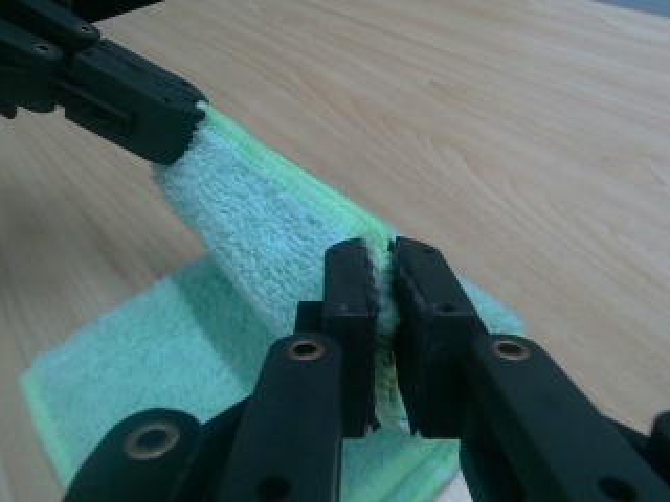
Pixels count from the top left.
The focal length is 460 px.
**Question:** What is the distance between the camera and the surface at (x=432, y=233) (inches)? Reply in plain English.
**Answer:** From where the picture was taken, the surface at (x=432, y=233) is about 8.4 in away.

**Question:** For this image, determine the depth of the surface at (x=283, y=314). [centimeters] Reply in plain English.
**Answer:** The surface at (x=283, y=314) is at a depth of 10.1 cm.

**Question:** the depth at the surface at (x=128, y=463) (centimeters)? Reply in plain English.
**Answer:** The estimated depth of the surface at (x=128, y=463) from the camera is 5.2 cm.

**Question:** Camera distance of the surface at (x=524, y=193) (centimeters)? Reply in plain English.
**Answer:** The distance between the lens and the surface at (x=524, y=193) is 22.8 cm.

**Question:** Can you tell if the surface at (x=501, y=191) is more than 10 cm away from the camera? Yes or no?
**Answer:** Yes.

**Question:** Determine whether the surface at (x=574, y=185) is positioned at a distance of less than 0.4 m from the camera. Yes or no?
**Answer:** Yes.

